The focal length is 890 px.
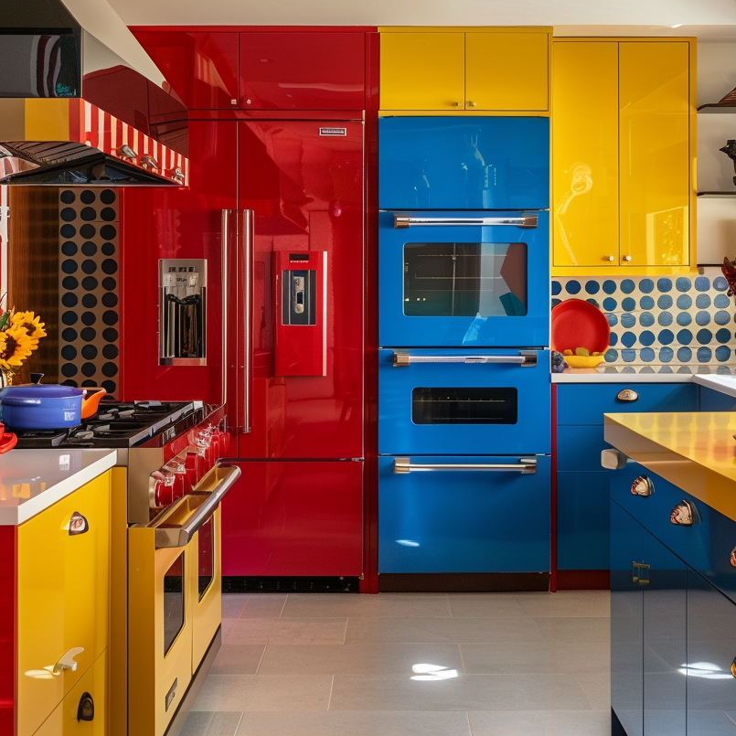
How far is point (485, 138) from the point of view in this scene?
3745 millimetres

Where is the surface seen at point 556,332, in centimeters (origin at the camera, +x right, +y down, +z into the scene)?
(92, -18, 435)

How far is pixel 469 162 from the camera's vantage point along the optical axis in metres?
3.75

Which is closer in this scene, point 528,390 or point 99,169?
point 99,169

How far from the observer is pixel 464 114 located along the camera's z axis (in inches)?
148

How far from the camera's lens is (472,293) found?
383cm

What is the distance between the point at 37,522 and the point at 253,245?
2.25 m

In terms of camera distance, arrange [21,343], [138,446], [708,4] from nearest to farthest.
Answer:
[138,446]
[21,343]
[708,4]

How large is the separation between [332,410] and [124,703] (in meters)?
1.83

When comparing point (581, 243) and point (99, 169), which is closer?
point (99, 169)

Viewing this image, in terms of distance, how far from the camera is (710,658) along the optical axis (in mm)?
1671

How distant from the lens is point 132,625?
214cm

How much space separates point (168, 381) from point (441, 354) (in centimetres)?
117

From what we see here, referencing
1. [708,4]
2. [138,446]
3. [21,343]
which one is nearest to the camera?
[138,446]

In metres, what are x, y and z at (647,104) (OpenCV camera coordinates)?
(1.27, -1.20, 3.97)

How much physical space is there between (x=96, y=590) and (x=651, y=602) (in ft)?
4.09

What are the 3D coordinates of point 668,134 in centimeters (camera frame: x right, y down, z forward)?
(137, -106, 398)

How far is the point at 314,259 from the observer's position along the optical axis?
3766 mm

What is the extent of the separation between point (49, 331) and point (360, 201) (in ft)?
4.92

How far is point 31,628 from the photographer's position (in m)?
1.65

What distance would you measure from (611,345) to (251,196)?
190 centimetres

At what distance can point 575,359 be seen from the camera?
4065 millimetres

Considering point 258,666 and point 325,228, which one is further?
point 325,228
